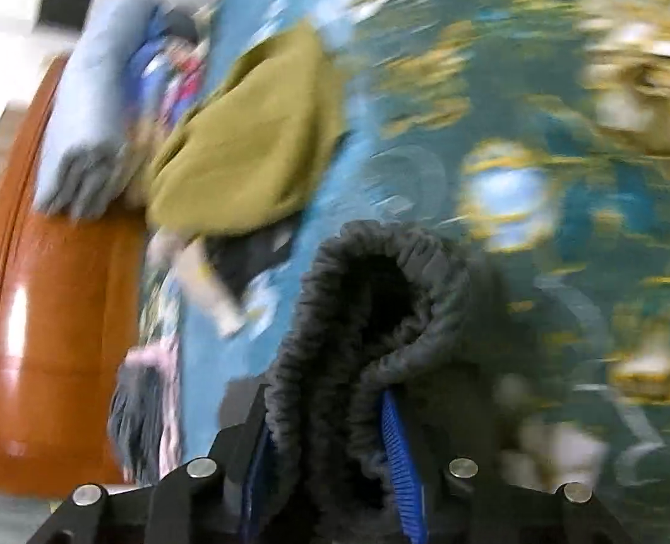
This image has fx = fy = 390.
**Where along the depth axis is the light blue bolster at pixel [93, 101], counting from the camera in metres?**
0.807 m

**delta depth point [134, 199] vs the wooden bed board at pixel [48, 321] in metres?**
0.234 m

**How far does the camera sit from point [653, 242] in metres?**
0.159 m

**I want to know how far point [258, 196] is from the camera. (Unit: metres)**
0.443 m

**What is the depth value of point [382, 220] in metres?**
0.347 m

